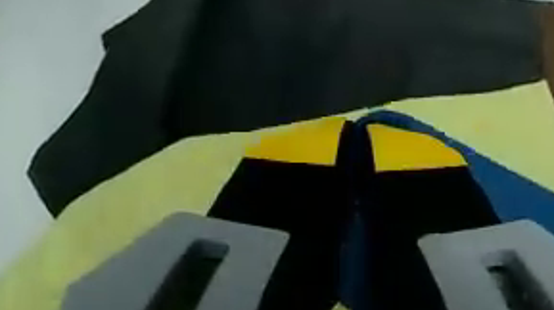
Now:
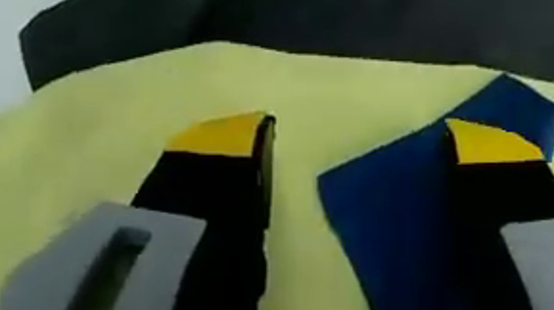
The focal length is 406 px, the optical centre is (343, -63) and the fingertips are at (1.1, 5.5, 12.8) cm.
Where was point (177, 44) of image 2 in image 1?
[158, 148]
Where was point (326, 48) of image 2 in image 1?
[281, 118]
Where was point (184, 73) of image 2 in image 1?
[170, 171]
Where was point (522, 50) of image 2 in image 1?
[456, 69]
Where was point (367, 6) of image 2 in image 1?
[307, 67]
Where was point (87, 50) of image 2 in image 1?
[86, 173]
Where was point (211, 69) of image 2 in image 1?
[192, 162]
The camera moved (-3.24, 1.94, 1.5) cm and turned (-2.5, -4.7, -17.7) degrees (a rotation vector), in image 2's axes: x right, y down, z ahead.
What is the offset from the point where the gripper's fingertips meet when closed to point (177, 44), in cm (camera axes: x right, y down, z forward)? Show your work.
Same point in image 1: (158, 148)
Lens distortion: too large to triangulate
Depth ~ 17.2 cm
Right of the camera ~ -7.7 cm
Down from the camera ~ 5.0 cm
Offset = (right, down, depth) - fingertips = (-7.7, 5.0, 17.2) - (1.1, 5.5, 12.8) = (-8.8, -0.5, 4.4) cm
Would closing now pinch that exact spot? no
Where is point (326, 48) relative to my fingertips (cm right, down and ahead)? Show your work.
Same point in image 1: (281, 118)
Lens distortion: too large to triangulate
Depth ~ 17.1 cm
Right of the camera = (x - centre x) * depth / focal length = (326 - 343) * 17.1 / 406 = -0.7 cm
Down from the camera = (y - centre y) * depth / focal length = (48 - (-63)) * 17.1 / 406 = 4.7 cm
Offset = (right, down, depth) - fingertips = (-0.7, 4.7, 17.1) - (1.1, 5.5, 12.8) = (-1.8, -0.8, 4.3) cm
Would closing now pinch that exact spot? no
